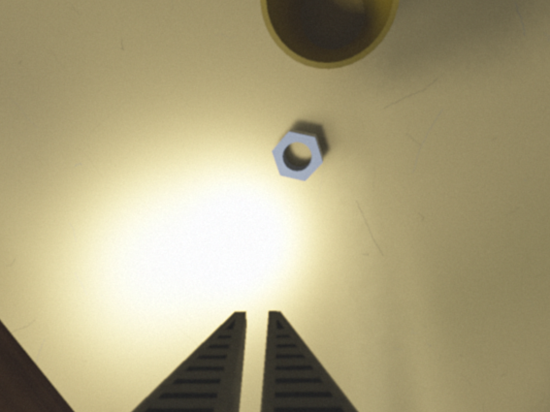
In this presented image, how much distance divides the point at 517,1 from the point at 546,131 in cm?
8.7

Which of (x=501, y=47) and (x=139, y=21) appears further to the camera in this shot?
(x=139, y=21)

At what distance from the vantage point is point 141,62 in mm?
345

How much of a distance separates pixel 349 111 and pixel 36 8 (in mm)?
238

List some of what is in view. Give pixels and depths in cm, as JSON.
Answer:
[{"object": "cup", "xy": [329, 19], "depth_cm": 31.6}, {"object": "nut", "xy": [294, 170], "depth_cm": 33.7}]

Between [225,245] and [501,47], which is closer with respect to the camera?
[501,47]

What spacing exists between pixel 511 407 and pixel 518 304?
9.3 centimetres

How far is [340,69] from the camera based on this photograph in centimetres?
32.7

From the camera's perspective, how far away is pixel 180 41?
337mm

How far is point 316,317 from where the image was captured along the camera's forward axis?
381mm

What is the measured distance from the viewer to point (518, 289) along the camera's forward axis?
13.84 inches

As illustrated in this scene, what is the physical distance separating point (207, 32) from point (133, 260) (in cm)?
19.0

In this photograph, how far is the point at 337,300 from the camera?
37.4 cm

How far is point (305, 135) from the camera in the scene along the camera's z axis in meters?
0.326

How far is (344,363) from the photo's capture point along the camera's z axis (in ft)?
1.276

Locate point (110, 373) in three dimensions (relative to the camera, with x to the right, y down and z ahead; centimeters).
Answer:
(-14.9, 15.2, 42.5)

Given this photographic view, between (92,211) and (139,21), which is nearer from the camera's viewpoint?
(139,21)

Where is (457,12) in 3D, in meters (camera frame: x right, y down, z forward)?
(0.119, -0.126, 0.308)
